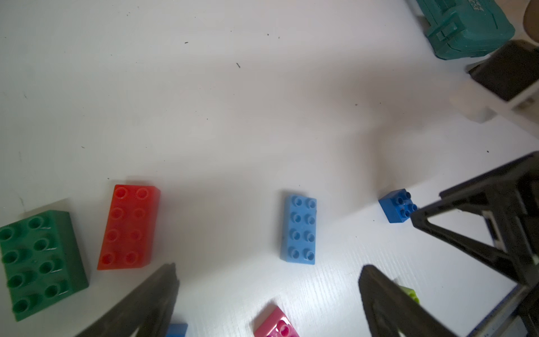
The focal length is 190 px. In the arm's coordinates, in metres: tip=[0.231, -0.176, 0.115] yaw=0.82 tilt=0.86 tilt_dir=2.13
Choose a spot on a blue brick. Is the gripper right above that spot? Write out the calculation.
Blue brick: pixel (298, 252)
Spot straight below the gripper: (239, 257)
Error right in the picture ≈ 0.054 m
Error up in the picture ≈ 0.005 m
Picture right, in the arm's axes = (cos(yaw), sin(yaw)) = (cos(0.82), sin(0.82)) = (0.682, 0.731)
Picture up, in the arm's axes = (-sin(yaw), cos(yaw)) = (-0.731, 0.682)
Move = error right · picture right + error up · picture up = 0.054 · (0.682, 0.731) + 0.005 · (-0.731, 0.682) = (0.033, 0.043) m
Target = tip + move = (0.231, -0.176) + (0.033, 0.043) = (0.264, -0.133) m
Length of the move = √(0.033² + 0.043²) = 0.054 m
Lined up (within 0.02 m)? 0.054 ≥ 0.02, so no
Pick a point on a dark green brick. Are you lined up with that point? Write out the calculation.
Dark green brick: pixel (49, 255)
Spot straight below the gripper: (239, 257)
Error right in the picture ≈ -0.146 m
Error up in the picture ≈ 0.006 m
Picture right, in the arm's axes = (cos(yaw), sin(yaw)) = (cos(0.82), sin(0.82)) = (0.682, 0.731)
Picture up, in the arm's axes = (-sin(yaw), cos(yaw)) = (-0.731, 0.682)
Move = error right · picture right + error up · picture up = -0.146 · (0.682, 0.731) + 0.006 · (-0.731, 0.682) = (-0.104, -0.103) m
Target = tip + move = (0.231, -0.176) + (-0.104, -0.103) = (0.127, -0.279) m
Length of the move = √((-0.104)² + (-0.103)²) = 0.146 m
Lined up (within 0.02 m)? 0.146 ≥ 0.02, so no
